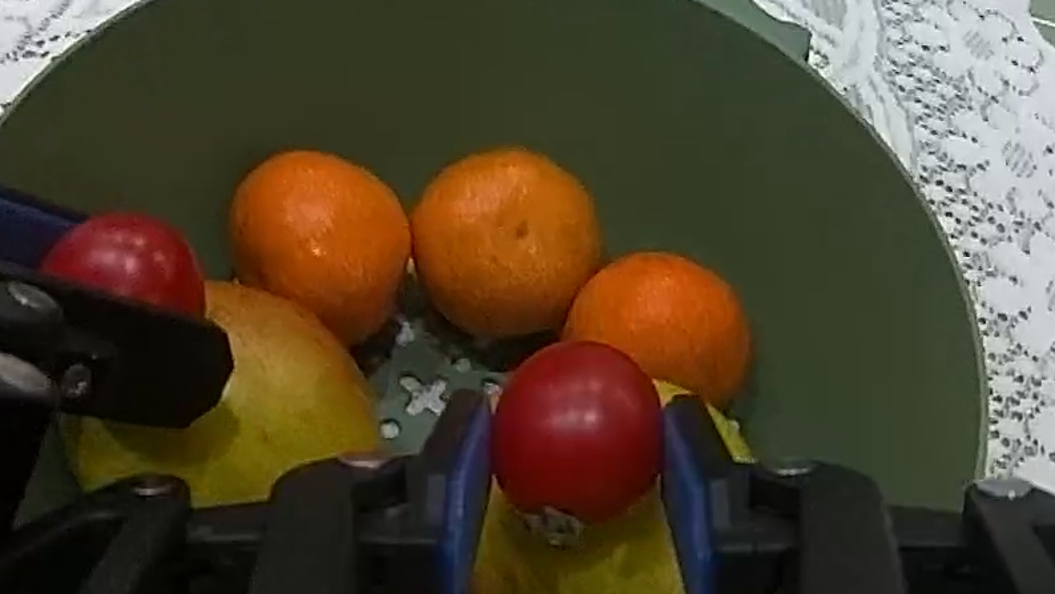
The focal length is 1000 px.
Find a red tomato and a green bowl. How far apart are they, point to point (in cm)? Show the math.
Red tomato: at (576, 425), depth ≈ 13.7 cm
Green bowl: at (406, 52), depth ≈ 24.0 cm
Difference across the image ≈ 7.8 cm
Depth difference = 24.0 - 13.7 = 10.3 cm
Total distance = √(difference across the image² + depth difference²) = √(7.8² + 10.3²) = 12.9 cm
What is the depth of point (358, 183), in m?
0.23
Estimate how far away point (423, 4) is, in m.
0.23
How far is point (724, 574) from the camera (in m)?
0.10
